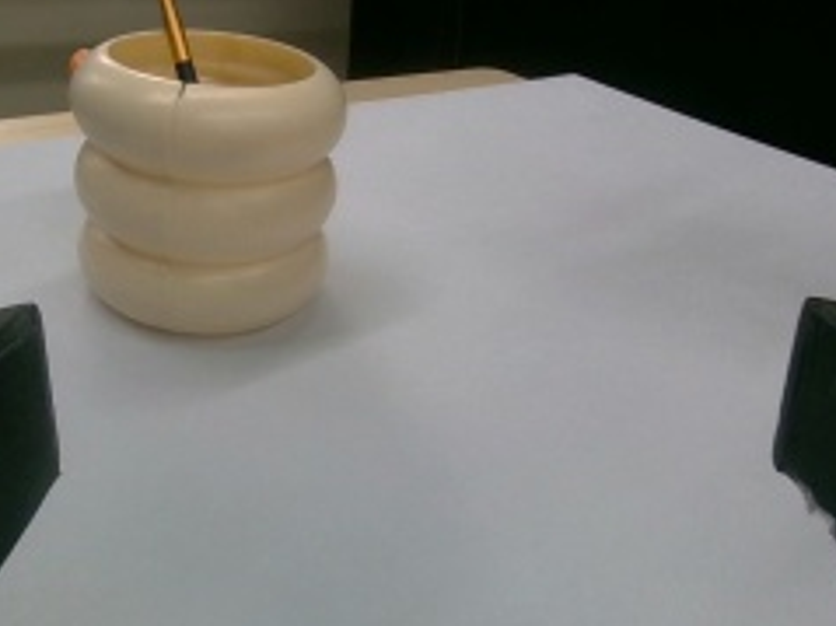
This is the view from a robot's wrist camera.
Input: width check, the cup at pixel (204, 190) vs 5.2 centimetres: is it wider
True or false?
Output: true
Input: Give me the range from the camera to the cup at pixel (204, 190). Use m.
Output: approx. 0.265 metres
